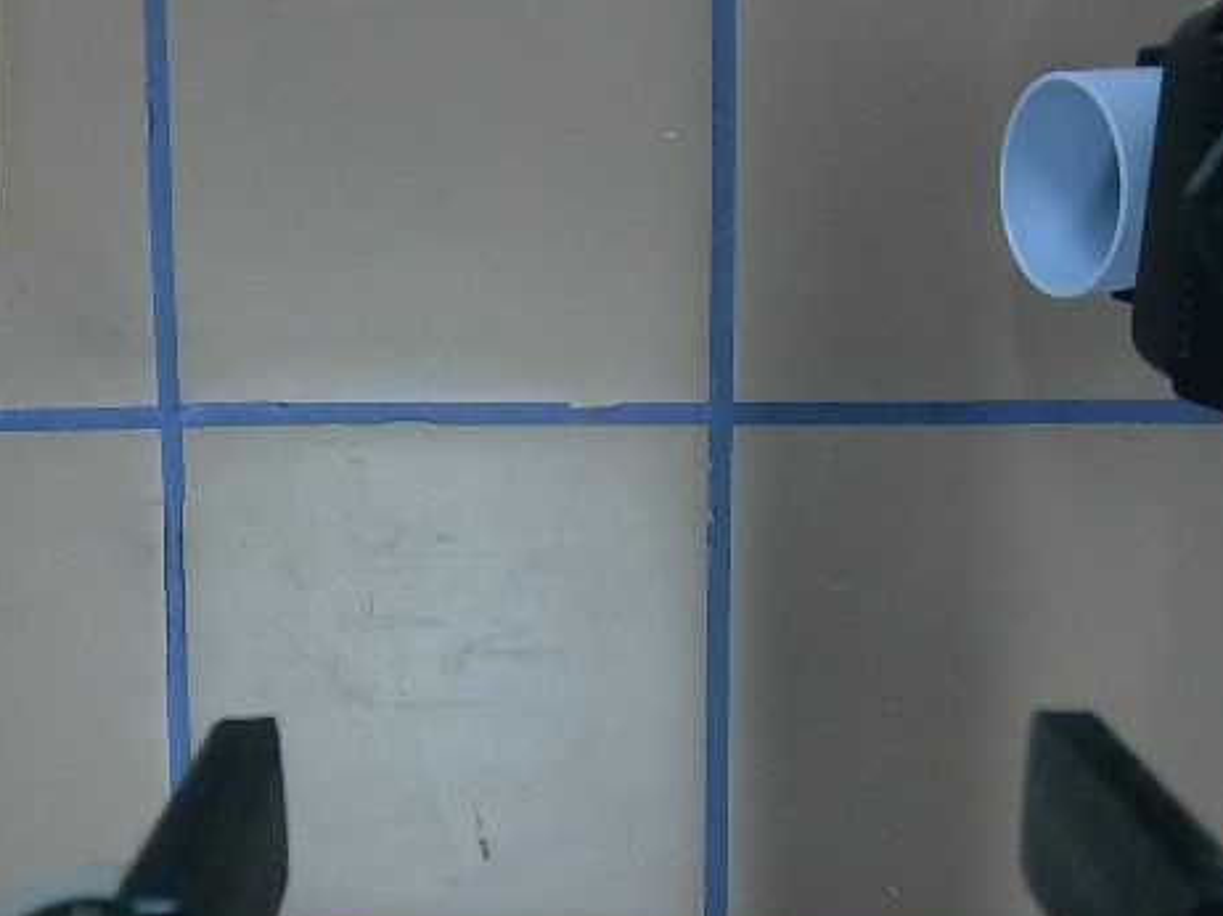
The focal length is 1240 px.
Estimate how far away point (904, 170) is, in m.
0.506
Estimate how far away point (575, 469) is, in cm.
53.0
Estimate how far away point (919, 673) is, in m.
0.525
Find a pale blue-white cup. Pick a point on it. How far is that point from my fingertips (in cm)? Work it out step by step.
Where the fingertips would meet: at (653, 738), depth ≈ 15.9 cm
Pale blue-white cup: at (1081, 131), depth ≈ 42.8 cm
Forward = object depth - fingertip depth = 42.8 - 15.9 = 26.9 cm
Right of the fingertips ≈ 16.7 cm
Down from the fingertips ≈ -14.5 cm
Distance = sqrt(forward^2 + right^2 + down^2) = sqrt(26.9^2 + 16.7^2 + (-14.5)^2) = 34.8 cm
